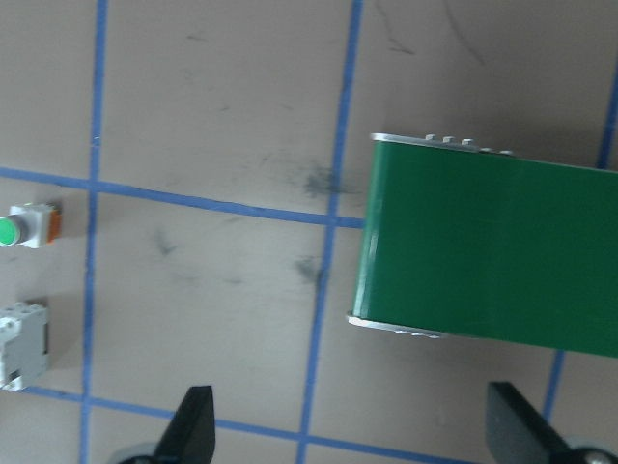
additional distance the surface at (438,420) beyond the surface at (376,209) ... 10 cm.
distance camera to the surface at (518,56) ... 40 cm.
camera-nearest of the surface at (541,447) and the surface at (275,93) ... The surface at (541,447).
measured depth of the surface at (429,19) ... 41 cm.
